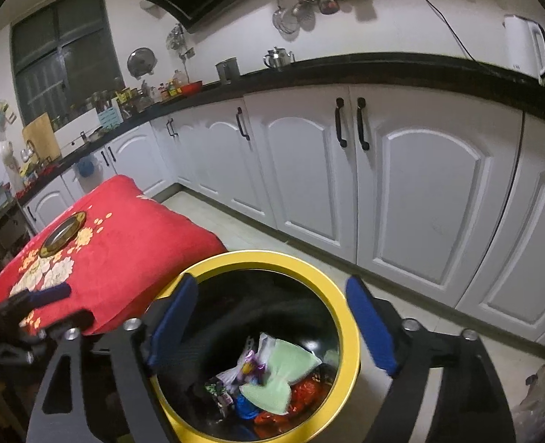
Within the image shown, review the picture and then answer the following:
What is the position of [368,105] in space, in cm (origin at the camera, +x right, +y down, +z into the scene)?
(20.9, -25.1, 42.6)

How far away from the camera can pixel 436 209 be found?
0.437 meters

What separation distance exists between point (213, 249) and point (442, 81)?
1.623ft

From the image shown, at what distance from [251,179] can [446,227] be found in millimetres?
747

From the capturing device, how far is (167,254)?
0.307m

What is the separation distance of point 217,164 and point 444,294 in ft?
3.615

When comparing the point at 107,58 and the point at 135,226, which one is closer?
the point at 135,226

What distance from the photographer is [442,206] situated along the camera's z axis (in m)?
0.421

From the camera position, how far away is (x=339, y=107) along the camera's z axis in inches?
18.64

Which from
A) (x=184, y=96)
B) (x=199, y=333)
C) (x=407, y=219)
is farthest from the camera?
(x=184, y=96)

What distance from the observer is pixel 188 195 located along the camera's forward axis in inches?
69.75

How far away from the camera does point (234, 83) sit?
2.145 feet

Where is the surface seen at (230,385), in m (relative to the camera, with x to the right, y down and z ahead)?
(-0.070, 0.276, 0.313)

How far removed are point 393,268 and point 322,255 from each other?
14.34 inches

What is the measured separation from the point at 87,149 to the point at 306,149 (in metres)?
1.590

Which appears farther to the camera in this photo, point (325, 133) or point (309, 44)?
point (309, 44)

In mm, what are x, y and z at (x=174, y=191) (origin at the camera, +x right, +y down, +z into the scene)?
(-841, -259, 1842)

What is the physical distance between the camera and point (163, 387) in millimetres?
215

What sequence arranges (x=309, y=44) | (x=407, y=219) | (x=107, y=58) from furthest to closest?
(x=107, y=58)
(x=309, y=44)
(x=407, y=219)

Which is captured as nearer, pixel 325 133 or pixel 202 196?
pixel 325 133

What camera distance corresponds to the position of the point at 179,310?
3.82 inches

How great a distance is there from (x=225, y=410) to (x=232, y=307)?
0.595ft

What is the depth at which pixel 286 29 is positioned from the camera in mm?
907
